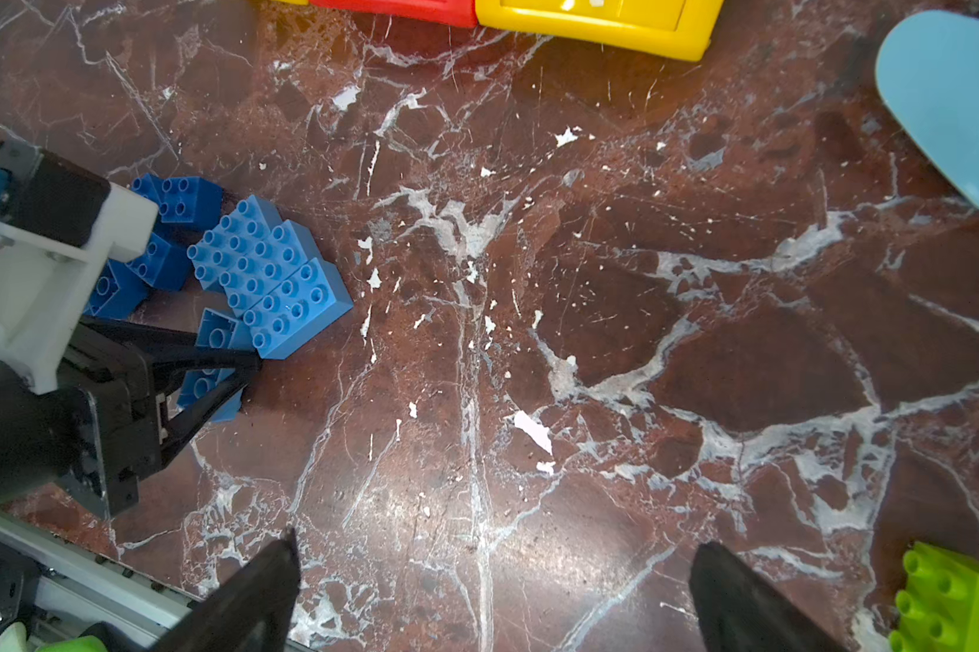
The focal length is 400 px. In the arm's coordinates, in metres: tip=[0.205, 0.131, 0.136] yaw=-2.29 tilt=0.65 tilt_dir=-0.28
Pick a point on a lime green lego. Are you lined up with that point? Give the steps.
Lime green lego: pixel (954, 612)
Where the gripper would land if lowered vertically: (557, 456)
Offset right in the image ≈ 0.149 m
Offset up in the image ≈ -0.042 m
Image right, in the arm's axes = (cos(yaw), sin(yaw)) = (cos(-2.29), sin(-2.29)) = (-0.659, -0.752)
Image up, in the arm's axes = (-sin(yaw), cos(yaw)) = (0.752, -0.659)
Move = offset right × image right + offset up × image up = 0.149 × (-0.659, -0.752) + (-0.042) × (0.752, -0.659) = (-0.130, -0.084) m
Goal = tip + move = (0.205, 0.131) + (-0.130, -0.084) = (0.075, 0.047) m
Distance to move = √((-0.130)² + (-0.084)²) = 0.155 m
Lined up (within 0.02 m)? 0.155 ≥ 0.02, so no
